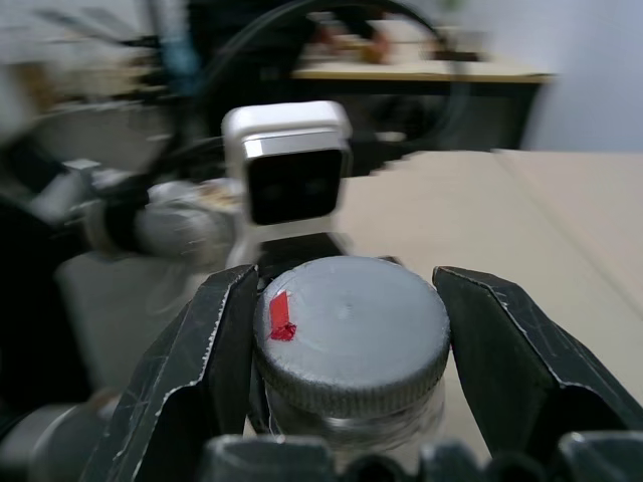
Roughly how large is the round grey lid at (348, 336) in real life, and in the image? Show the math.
Real size ≈ 4.1 cm
Edge pixels: (255, 336), (448, 336)
Size in the image = 448 − 255 = 193 px
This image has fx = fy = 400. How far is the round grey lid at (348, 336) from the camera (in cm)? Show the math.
Depth = focal length × real size ÷ size in the image = 400 × 4.1 ÷ 193 = 8.5 cm
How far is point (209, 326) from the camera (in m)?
0.066
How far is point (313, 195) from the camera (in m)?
0.161
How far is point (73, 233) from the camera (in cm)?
31.8
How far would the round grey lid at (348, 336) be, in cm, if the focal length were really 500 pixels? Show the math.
Depth = focal length × real size ÷ size in the image = 500 × 4.1 ÷ 193 = 10.6 cm
